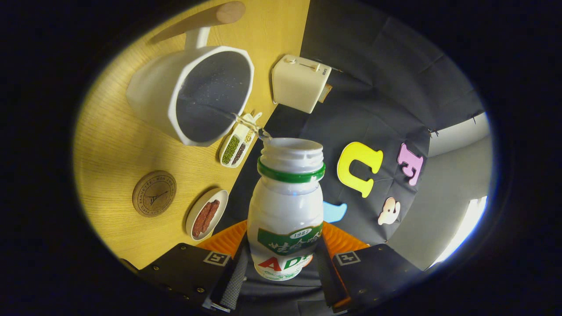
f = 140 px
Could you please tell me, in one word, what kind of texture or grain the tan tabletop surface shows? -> Wood
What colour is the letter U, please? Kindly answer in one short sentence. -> The letter U is yellow.
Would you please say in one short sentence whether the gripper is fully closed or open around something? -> The gripper is partly open, with its fingers around a bottle.
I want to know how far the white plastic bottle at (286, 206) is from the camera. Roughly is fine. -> About 82 mm
